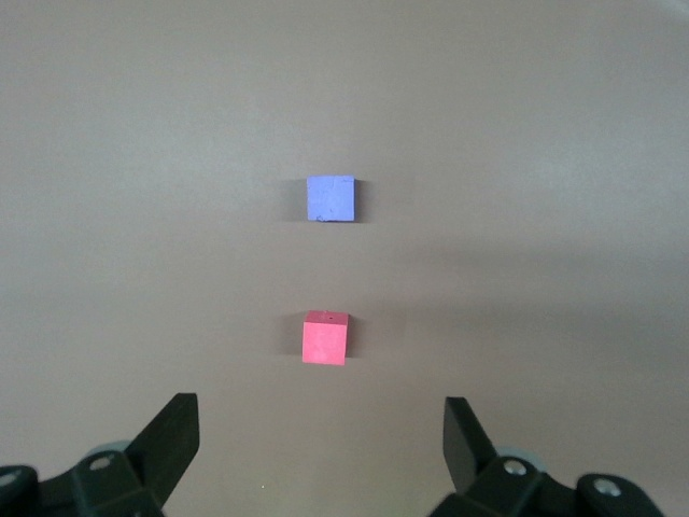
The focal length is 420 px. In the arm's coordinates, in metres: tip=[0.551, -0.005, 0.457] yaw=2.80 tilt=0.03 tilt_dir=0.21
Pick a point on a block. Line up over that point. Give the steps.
Block: at (324, 345)
Where the gripper would land: (349, 272)
Error right in the image ≈ -0.035 m
Error up in the image ≈ -0.094 m
Image right, in the arm's axes = (cos(yaw), sin(yaw)) = (cos(2.80), sin(2.80)) = (-0.942, 0.335)
Image up, in the arm's axes = (-sin(yaw), cos(yaw)) = (-0.335, -0.942)
Move = error right × image right + error up × image up = -0.035 × (-0.942, 0.335) + (-0.094) × (-0.335, -0.942) = (0.064, 0.077) m
Target = tip + move = (0.551, -0.005) + (0.064, 0.077) = (0.615, 0.072) m
Distance to move = √(0.064² + 0.077²) = 0.100 m
Lined up already (within 0.02 m)? 0.100 ≥ 0.02, so no
